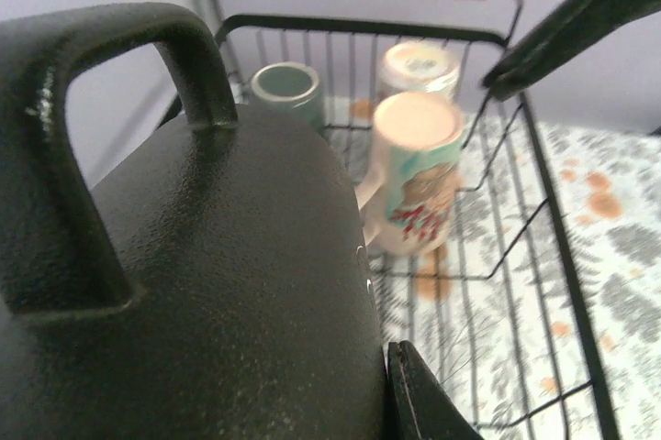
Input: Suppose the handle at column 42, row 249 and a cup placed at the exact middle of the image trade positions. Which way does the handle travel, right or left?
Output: right
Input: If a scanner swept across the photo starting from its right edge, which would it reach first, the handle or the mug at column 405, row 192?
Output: the mug
